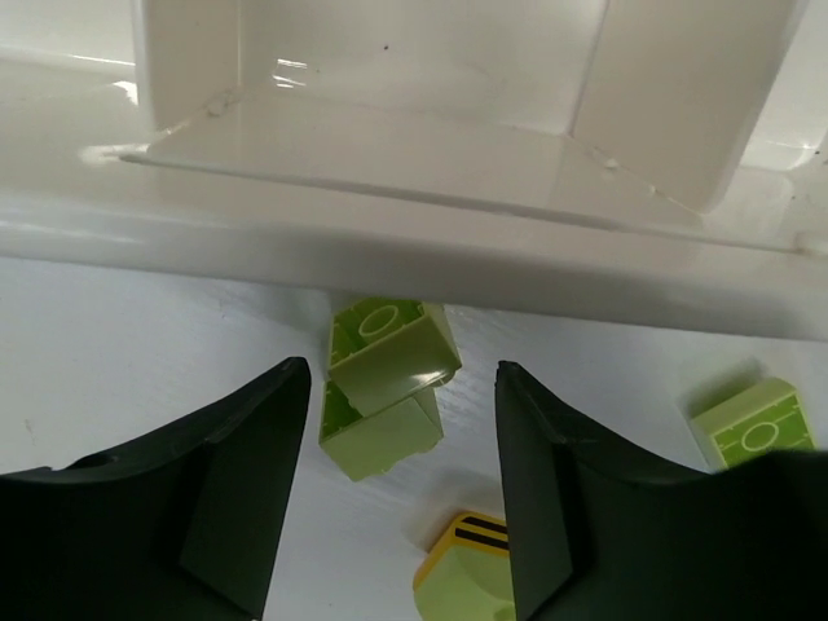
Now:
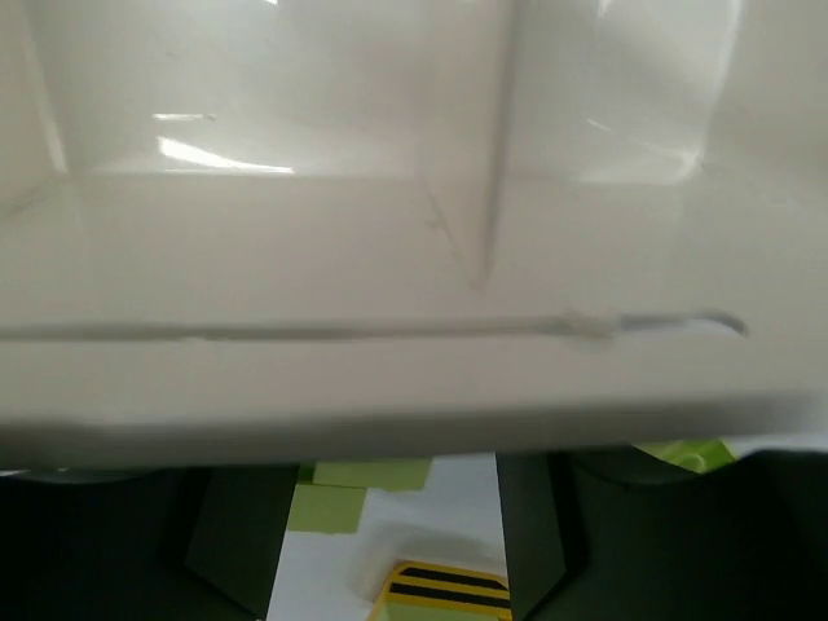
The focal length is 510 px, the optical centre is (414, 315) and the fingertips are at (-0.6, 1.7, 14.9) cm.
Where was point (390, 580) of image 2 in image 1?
[453, 526]
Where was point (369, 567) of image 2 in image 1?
[429, 514]
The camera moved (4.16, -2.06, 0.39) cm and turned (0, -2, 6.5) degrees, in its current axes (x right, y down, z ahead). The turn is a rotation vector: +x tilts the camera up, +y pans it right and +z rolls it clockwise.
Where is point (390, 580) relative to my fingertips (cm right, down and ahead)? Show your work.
In image 1: (453, 526)
Lens distortion: small
Without the rotation = (453, 526) rotated by (0, 2, -6.5) degrees = (495, 520)
Shift in x = 495 - 390 = 105 px
Pixels from centre = 495 - 414 = 81 px
Depth = (focal length * move right - pixels from centre * move ahead) / shift = (510 * 4.16 - 81 * 0.39) / 105 = (2121.6 - 31.59) / 105 = 2090.01 / 105 = 19.9 cm
Right of the camera = (x - centre x) * depth / focal length = (390 - 414) * 19.9 / 510 = -0.9 cm
Down from the camera = (y - centre y) * depth / focal length = (580 - 315) * 19.9 / 510 = 10.3 cm
From the fingertips = (right, down, depth) - fingertips = (-0.9, 10.3, 19.9) - (-0.6, 1.7, 14.9) = (-0.3, 8.6, 5.0) cm
Between the fingers? no
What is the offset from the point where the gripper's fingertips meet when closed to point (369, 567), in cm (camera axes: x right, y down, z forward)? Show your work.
In image 1: (429, 514)
Lens distortion: small
Without the rotation = (429, 514) rotated by (0, 2, -6.5) degrees = (469, 510)
Shift in x = 469 - 369 = 100 px
Pixels from centre = 469 - 414 = 55 px
Depth = (focal length * move right - pixels from centre * move ahead) / shift = (510 * 4.16 - 55 * 0.39) / 100 = (2121.6 - 21.45) / 100 = 2100.15 / 100 = 21.0 cm
Right of the camera = (x - centre x) * depth / focal length = (369 - 414) * 21.0 / 510 = -1.9 cm
Down from the camera = (y - centre y) * depth / focal length = (567 - 315) * 21.0 / 510 = 10.4 cm
From the fingertips = (right, down, depth) - fingertips = (-1.9, 10.4, 21.0) - (-0.6, 1.7, 14.9) = (-1.3, 8.7, 6.1) cm
Between the fingers? no
